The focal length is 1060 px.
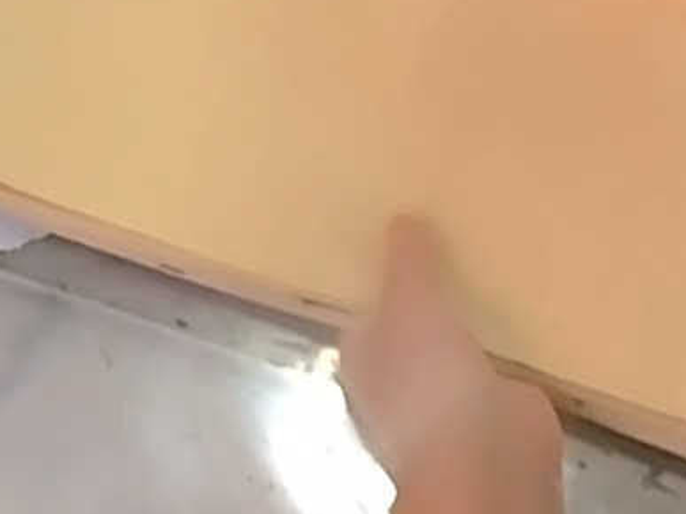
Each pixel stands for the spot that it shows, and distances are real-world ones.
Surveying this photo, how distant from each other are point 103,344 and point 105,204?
5.9cm

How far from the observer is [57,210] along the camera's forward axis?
1.432 ft

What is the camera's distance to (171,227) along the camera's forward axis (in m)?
0.433

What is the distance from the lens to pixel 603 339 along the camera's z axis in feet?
1.352

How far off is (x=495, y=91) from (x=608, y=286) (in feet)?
0.322

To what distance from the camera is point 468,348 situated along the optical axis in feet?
1.236

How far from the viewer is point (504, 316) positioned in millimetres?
415

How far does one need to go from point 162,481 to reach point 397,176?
0.153m

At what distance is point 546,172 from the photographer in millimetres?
442

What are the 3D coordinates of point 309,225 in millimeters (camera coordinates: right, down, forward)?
(-12, -14, 436)

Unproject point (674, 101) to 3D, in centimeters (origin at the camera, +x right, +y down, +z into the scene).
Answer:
(14.7, -6.8, 45.2)

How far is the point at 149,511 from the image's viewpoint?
0.436m

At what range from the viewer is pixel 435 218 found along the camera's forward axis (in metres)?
0.434

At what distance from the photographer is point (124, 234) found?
434 mm

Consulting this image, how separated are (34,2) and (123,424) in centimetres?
18.2

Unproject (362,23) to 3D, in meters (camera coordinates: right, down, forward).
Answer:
(0.010, -0.105, 0.469)
